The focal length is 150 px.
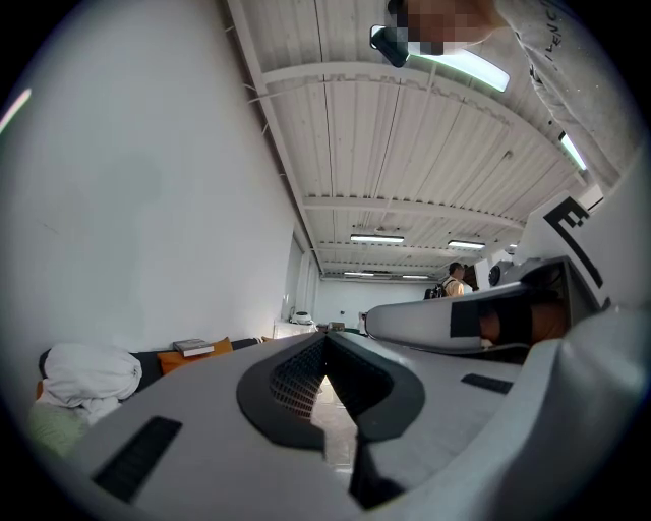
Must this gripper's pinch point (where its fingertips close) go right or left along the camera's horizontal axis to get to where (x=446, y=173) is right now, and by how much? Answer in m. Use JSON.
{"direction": "right", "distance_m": 1.753}

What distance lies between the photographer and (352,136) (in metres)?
1.507

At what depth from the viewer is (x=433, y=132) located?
4.058 feet

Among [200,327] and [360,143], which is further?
[360,143]

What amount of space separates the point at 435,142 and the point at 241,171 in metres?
2.168

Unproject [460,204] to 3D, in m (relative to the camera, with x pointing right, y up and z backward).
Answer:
(2.495, 1.000, -2.188)

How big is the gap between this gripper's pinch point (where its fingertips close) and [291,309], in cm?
355.3

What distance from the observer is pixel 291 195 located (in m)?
2.469

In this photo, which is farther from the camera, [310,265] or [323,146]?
[310,265]

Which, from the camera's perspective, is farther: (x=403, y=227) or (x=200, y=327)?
(x=403, y=227)

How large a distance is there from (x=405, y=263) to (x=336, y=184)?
401.0cm

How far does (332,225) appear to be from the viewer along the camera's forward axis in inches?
134.00

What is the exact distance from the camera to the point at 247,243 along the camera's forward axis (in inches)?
52.06

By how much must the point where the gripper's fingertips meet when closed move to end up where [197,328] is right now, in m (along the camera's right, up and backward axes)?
(-0.786, -0.377, -0.628)

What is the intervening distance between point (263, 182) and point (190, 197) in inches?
38.73

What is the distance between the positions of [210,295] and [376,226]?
10.534 feet

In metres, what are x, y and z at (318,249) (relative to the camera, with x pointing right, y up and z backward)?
(-0.157, 0.246, -4.365)

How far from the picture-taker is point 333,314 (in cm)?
509.1

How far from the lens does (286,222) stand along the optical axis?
233.4 centimetres

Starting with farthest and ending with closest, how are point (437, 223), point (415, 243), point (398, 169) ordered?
point (415, 243), point (437, 223), point (398, 169)

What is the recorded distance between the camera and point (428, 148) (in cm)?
143.9

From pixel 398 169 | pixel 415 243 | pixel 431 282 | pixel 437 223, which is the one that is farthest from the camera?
pixel 431 282

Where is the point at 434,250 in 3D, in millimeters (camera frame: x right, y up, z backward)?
(3196, 219, -3884)

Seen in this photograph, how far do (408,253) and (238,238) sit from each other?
14.497 ft

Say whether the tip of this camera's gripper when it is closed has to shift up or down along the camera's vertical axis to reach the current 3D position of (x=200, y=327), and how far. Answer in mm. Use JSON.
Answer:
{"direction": "down", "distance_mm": 380}

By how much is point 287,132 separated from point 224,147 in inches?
38.06

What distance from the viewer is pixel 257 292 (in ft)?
5.002
